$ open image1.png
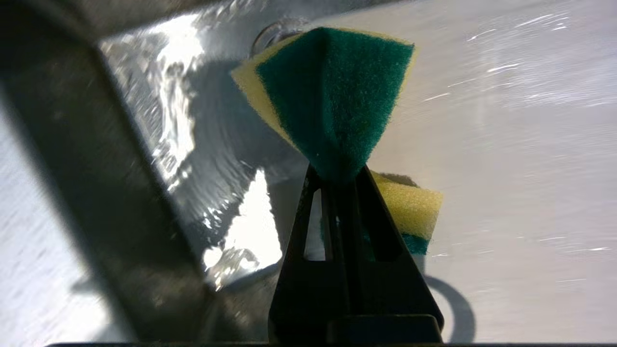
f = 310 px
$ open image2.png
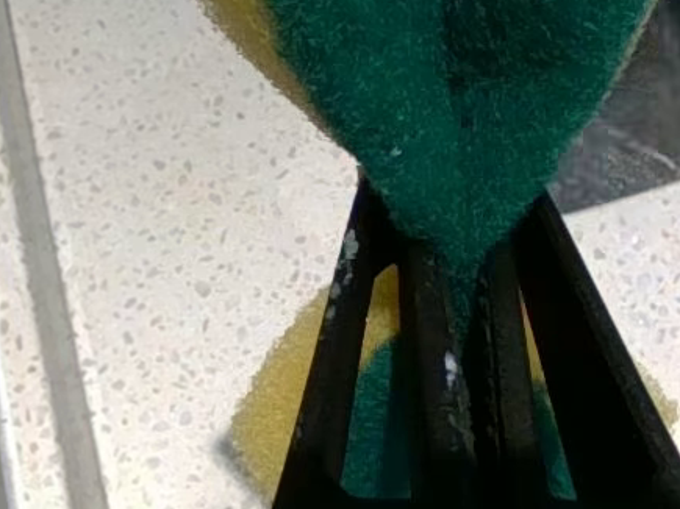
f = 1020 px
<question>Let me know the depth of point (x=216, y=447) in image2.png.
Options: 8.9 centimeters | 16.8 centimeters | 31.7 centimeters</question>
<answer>31.7 centimeters</answer>
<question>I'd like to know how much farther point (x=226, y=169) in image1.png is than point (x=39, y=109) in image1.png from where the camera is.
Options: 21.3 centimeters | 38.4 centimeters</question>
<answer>21.3 centimeters</answer>
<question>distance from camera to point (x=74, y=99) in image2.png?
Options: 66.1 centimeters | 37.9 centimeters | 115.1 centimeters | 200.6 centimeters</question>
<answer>37.9 centimeters</answer>
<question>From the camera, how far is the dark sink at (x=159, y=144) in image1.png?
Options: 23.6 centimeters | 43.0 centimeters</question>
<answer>43.0 centimeters</answer>
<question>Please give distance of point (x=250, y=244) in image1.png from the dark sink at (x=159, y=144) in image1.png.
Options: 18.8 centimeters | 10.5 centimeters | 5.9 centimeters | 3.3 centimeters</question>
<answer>18.8 centimeters</answer>
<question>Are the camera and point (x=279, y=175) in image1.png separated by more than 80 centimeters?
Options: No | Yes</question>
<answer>No</answer>
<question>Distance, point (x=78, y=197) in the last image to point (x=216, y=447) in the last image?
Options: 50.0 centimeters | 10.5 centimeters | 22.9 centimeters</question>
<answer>10.5 centimeters</answer>
